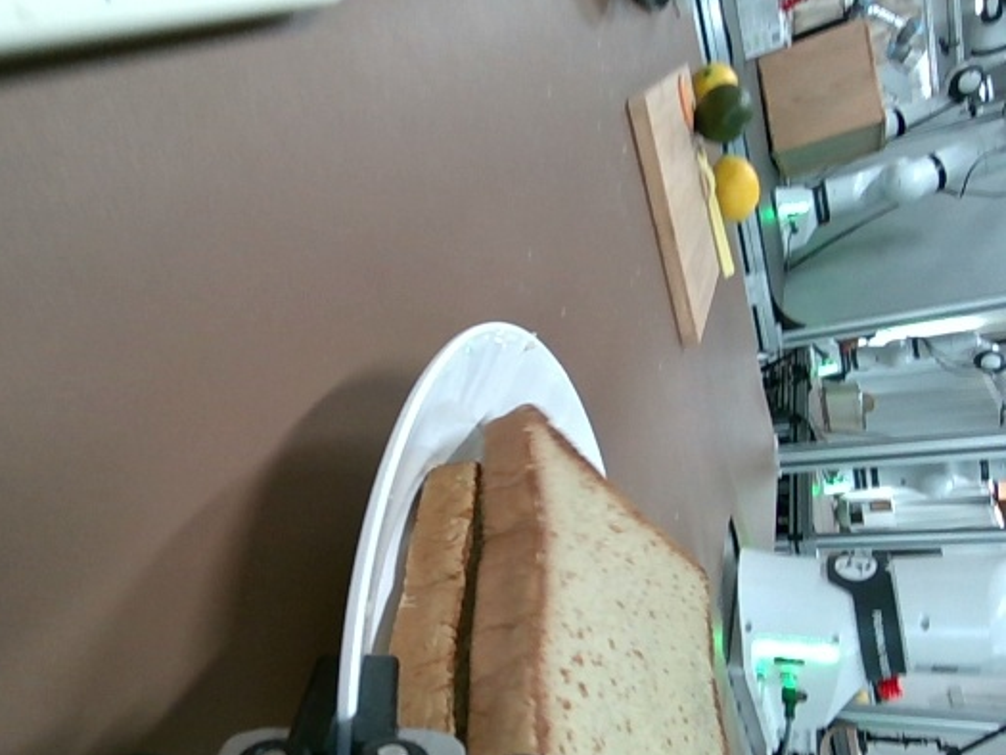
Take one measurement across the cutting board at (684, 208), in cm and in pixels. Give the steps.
Physical span ~ 24.3 cm
Edges: (657, 85), (707, 313)
Span in the image = sqrt((707 - 657)**2 + (313 - 85)**2) = 233 px
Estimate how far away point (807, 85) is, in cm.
251.8
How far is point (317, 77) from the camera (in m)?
0.245
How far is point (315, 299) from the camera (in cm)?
22.7
